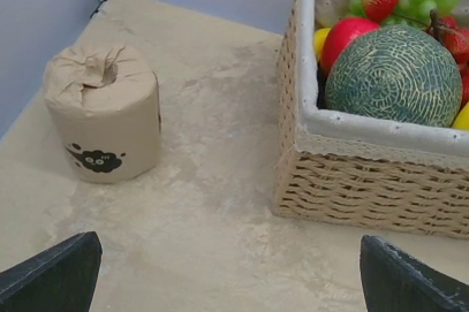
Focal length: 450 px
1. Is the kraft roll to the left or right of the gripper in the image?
left
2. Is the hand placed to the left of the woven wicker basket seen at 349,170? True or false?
true
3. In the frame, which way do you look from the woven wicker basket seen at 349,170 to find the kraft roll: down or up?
up
